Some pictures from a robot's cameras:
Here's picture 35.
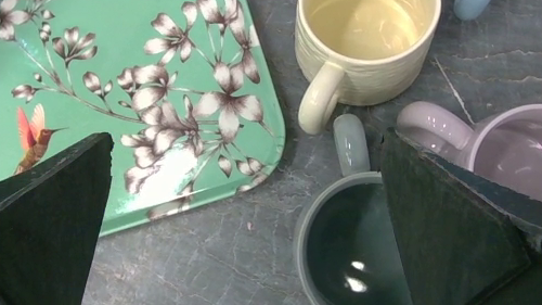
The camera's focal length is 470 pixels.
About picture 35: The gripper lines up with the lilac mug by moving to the right.
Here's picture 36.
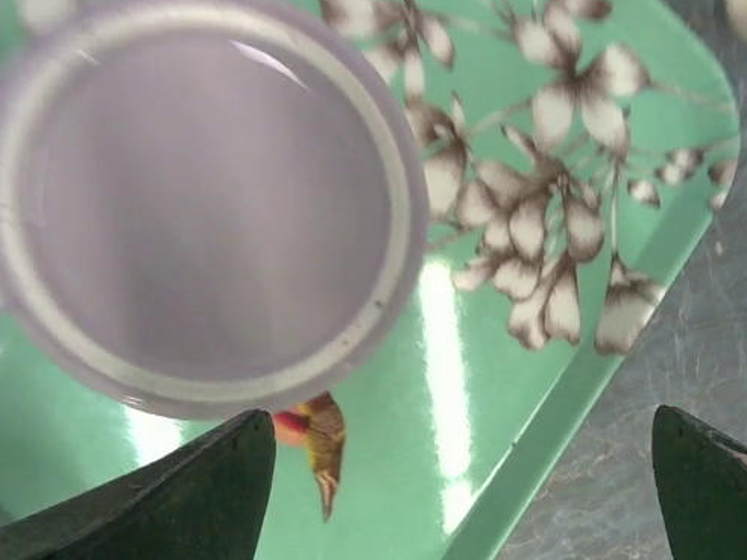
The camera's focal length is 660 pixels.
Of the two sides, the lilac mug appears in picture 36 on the left.
